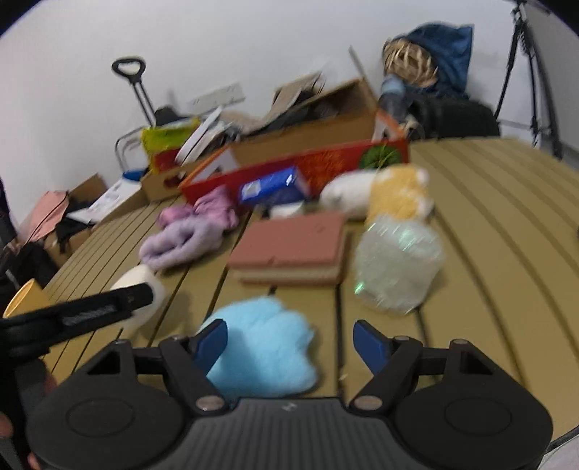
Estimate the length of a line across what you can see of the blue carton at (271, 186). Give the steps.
Actual span ≈ 3.8 cm
Endpoints: (268, 174), (276, 204)
Apparent span = √((276 − 268)² + (204 − 174)²) = 31 px
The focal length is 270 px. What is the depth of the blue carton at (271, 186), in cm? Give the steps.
Distance = focal length × actual span / apparent span = 270 × 3.8 / 31 = 33.1 cm
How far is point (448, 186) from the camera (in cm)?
30.3
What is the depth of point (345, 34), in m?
0.736
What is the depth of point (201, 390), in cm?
6.2
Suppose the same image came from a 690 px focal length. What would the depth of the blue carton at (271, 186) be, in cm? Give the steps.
Distance = focal length × actual span / apparent span = 690 × 3.8 / 31 = 84.6 cm
